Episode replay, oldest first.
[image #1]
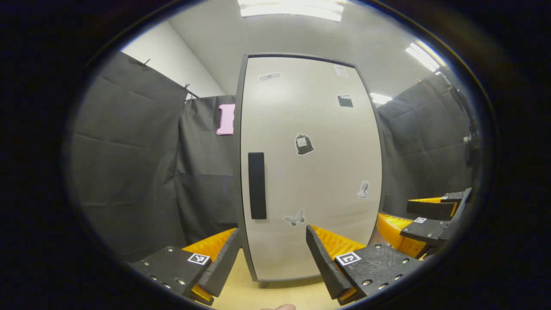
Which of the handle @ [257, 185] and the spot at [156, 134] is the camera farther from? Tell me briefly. The more distant is the spot at [156, 134].
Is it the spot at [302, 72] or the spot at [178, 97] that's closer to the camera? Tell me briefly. Pretty sure it's the spot at [302, 72].
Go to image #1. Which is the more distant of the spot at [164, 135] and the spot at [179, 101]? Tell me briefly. The spot at [179, 101].
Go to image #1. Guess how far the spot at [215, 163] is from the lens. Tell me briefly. Roughly 108.6 cm from the viewpoint.
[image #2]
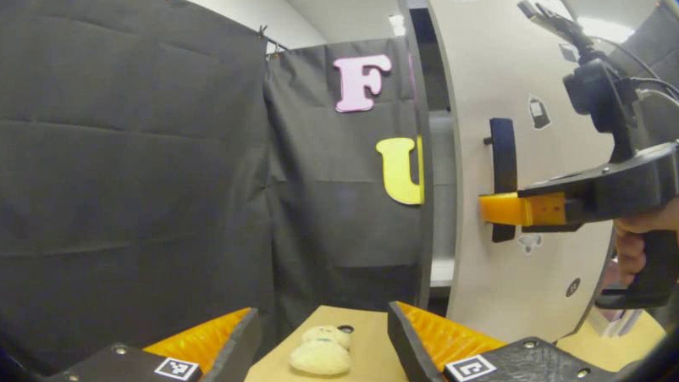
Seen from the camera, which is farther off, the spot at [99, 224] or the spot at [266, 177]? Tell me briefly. The spot at [266, 177] is the farther one.
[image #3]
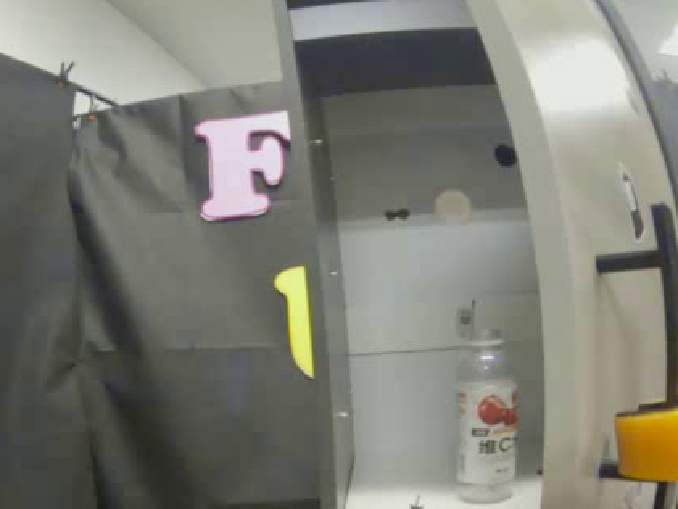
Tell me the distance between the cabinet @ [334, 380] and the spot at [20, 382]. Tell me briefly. Best guess: 81.7 cm.
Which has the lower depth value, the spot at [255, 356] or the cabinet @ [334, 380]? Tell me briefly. The cabinet @ [334, 380] is nearer the lens.
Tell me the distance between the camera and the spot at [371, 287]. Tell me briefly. 75.6 cm, roughly.
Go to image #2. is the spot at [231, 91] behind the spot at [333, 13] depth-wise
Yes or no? No
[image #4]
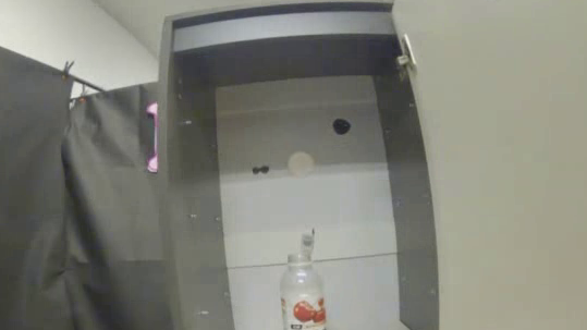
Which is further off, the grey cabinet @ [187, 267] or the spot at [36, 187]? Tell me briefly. I'd go with the spot at [36, 187].
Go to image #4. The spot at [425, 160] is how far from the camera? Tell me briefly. It's about 50.7 cm away.
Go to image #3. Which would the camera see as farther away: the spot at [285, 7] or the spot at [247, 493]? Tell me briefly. The spot at [247, 493].
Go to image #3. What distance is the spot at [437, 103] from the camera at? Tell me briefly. 79.0 cm from the camera.
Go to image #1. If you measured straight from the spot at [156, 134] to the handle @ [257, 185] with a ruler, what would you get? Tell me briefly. Roughly 107.2 cm.
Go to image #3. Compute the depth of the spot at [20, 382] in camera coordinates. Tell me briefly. Roughly 91.1 cm.
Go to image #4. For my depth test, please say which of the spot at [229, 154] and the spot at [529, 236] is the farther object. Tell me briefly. The spot at [229, 154], it's more distant.
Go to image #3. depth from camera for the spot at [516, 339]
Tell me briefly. 72.6 cm.
